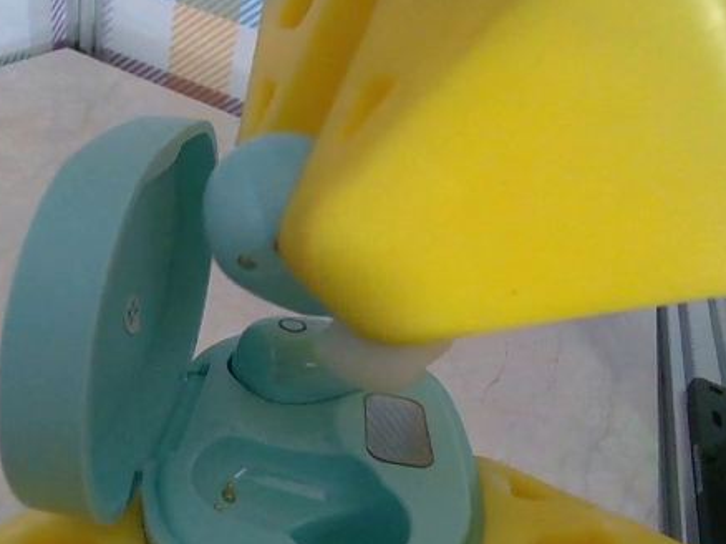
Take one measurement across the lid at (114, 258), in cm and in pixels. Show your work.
Actual size ≈ 4.1 cm
Endpoints: (61, 511), (145, 118)
Apparent size = √((145 − 61)² + (511 − 118)²) = 402 px
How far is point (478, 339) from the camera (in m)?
0.495
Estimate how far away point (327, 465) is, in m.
0.076
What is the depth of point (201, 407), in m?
0.083
